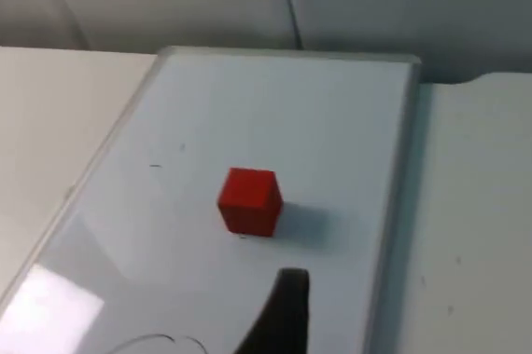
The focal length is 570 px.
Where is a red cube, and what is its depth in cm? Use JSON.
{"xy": [249, 201], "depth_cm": 56.0}
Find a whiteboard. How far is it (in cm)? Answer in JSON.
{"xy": [144, 251], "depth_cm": 60.4}
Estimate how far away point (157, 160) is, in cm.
69.4
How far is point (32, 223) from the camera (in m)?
0.666
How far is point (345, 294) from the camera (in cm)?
53.0
